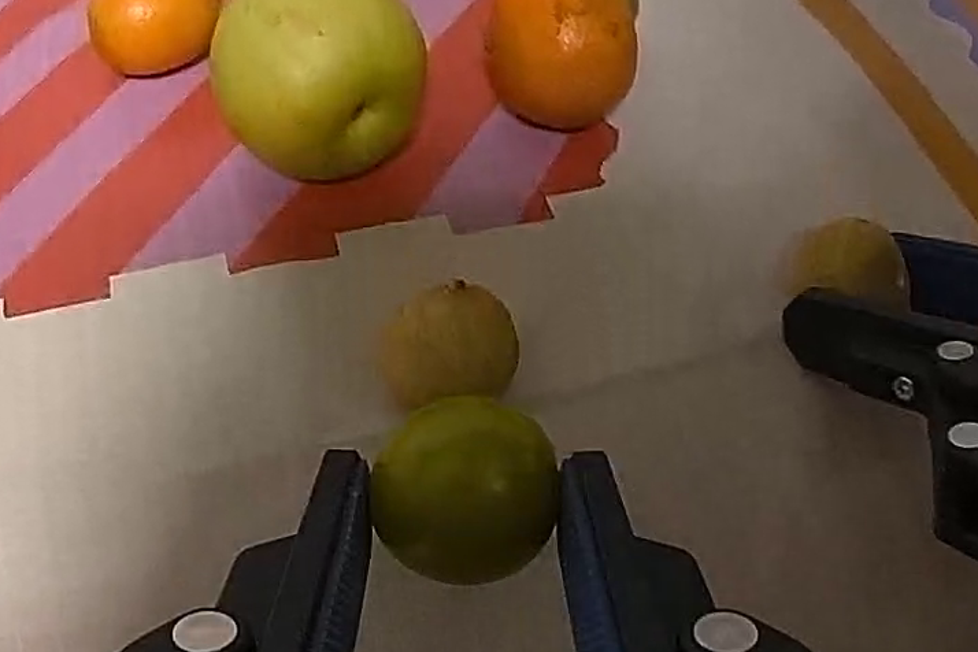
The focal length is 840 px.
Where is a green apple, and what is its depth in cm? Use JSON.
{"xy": [317, 63], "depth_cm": 16.8}
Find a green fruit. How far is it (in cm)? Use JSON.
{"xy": [469, 471], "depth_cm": 11.4}
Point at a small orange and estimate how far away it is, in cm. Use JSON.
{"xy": [148, 21], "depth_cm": 19.8}
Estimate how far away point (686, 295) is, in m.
0.19
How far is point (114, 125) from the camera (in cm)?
20.2
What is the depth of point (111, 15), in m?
0.20
